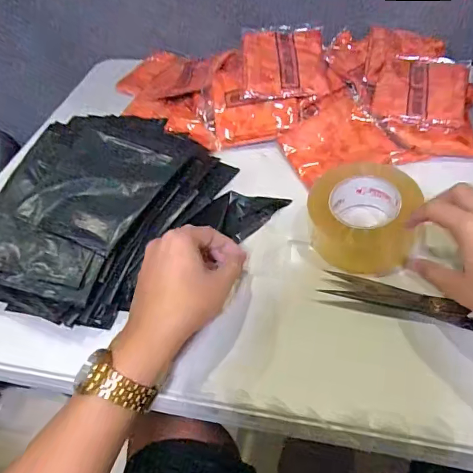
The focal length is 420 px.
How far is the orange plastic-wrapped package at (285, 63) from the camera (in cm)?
61.7
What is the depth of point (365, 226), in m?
0.44
